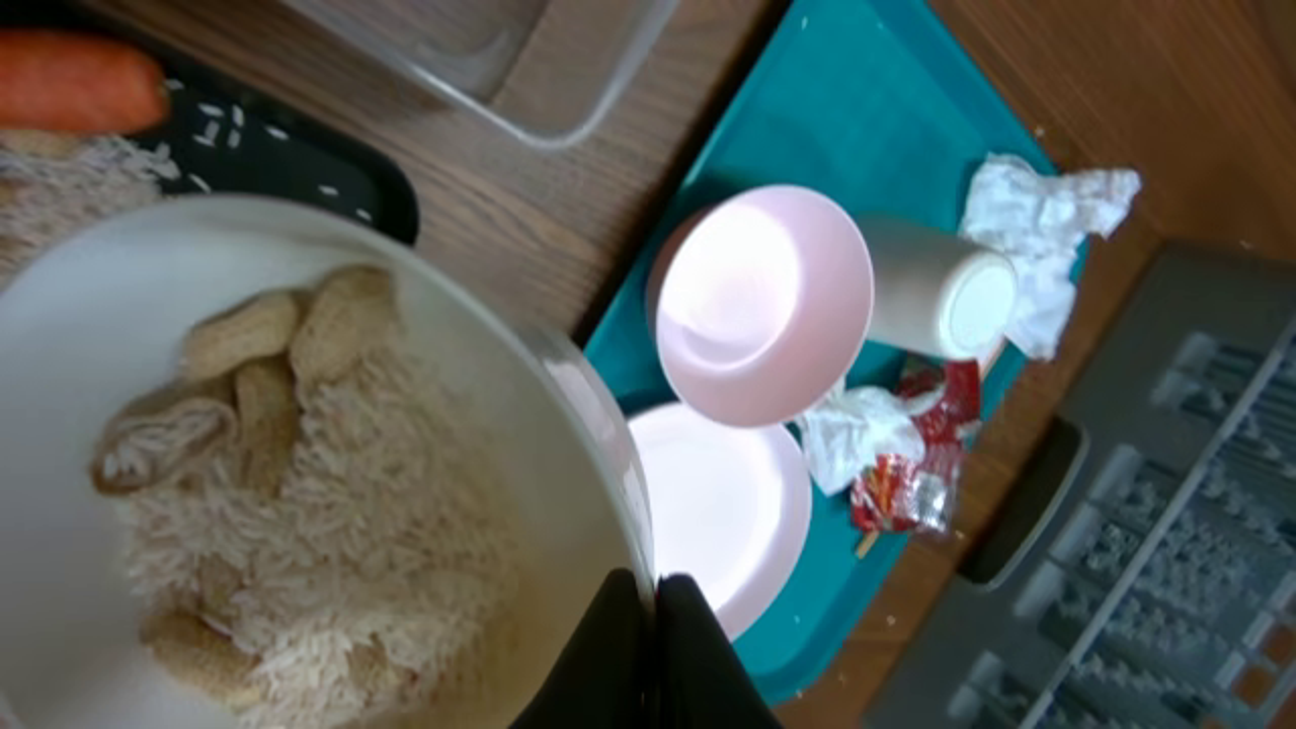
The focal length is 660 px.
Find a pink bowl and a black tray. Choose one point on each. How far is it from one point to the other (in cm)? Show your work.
Pink bowl: pixel (762, 272), depth ≈ 34.5 cm
Black tray: pixel (276, 154), depth ≈ 25.1 cm
Difference in the image plane ≈ 20.5 cm
Depth difference = 34.5 - 25.1 = 9.4 cm
Distance = √(difference in the image plane² + depth difference²) = √(20.5² + 9.4²) = 22.6 cm
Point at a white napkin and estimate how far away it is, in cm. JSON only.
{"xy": [1033, 213], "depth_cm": 40.0}
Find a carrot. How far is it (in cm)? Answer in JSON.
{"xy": [84, 88], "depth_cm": 20.1}
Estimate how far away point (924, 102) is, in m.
0.370
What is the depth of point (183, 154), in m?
0.238
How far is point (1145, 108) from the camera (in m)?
0.455
